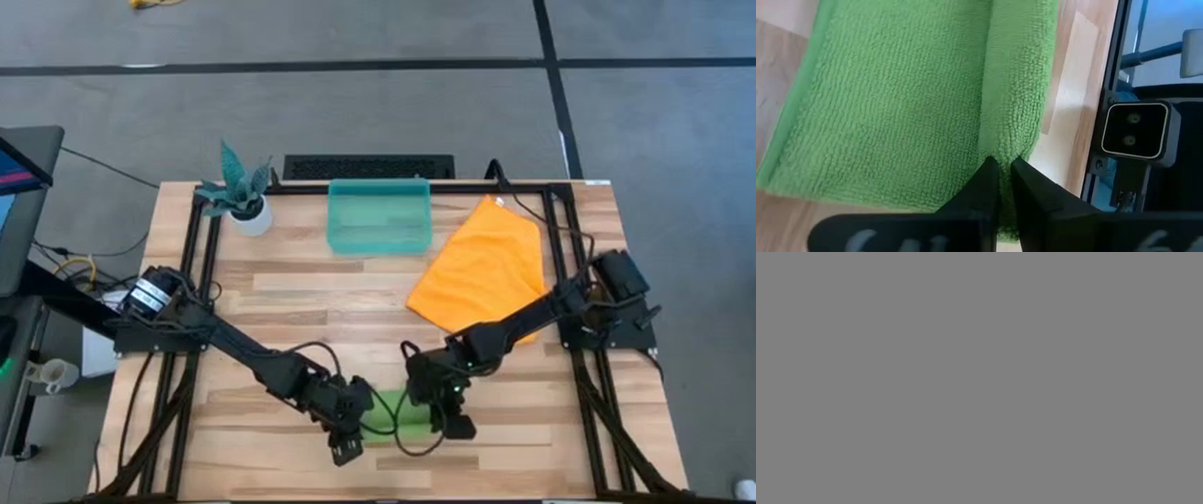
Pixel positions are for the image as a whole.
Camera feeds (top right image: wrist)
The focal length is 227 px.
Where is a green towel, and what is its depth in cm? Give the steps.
Pixel: (997, 150)
Endpoints: (797, 74), (1041, 121)
Size in pixels = sqrt((1041 - 797)**2 + (121 - 74)**2) = 248 px
Actual size ~ 10.9 cm
Depth = focal length * actual size / size in pixels = 227 * 10.9 / 248 = 10.0 cm
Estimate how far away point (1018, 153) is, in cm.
10.2
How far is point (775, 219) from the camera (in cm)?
9.6
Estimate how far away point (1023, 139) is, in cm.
10.3
